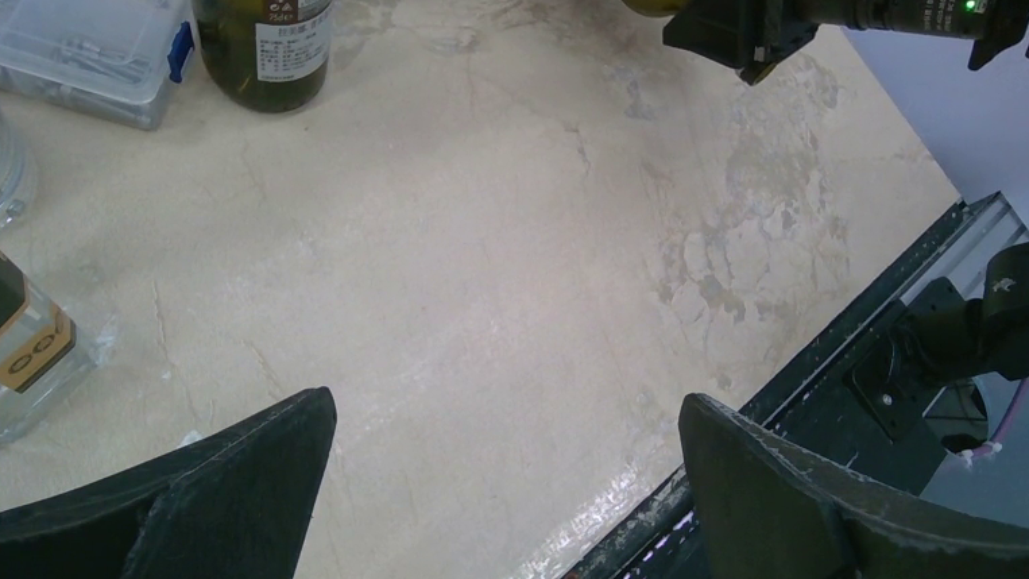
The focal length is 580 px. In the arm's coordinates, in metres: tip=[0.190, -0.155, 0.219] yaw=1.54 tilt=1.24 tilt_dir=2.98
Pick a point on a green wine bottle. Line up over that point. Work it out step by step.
Green wine bottle: at (263, 15)
Where the gripper would land: (385, 476)
Gap right in the image ≈ -0.098 m
Gap up in the image ≈ 0.214 m
Image right, in the arm's axes = (cos(yaw), sin(yaw)) = (cos(1.54), sin(1.54)) = (0.031, 1.000)
Image up, in the arm's axes = (-sin(yaw), cos(yaw)) = (-1.000, 0.031)
Move = gap right × image right + gap up × image up = -0.098 × (0.031, 1.000) + 0.214 × (-1.000, 0.031) = (-0.217, -0.091) m
Goal = tip + move = (0.190, -0.155) + (-0.217, -0.091) = (-0.027, -0.246) m
Distance to move = √((-0.217)² + (-0.091)²) = 0.235 m
Already lined up (within 0.02 m)? 0.235 ≥ 0.02, so no
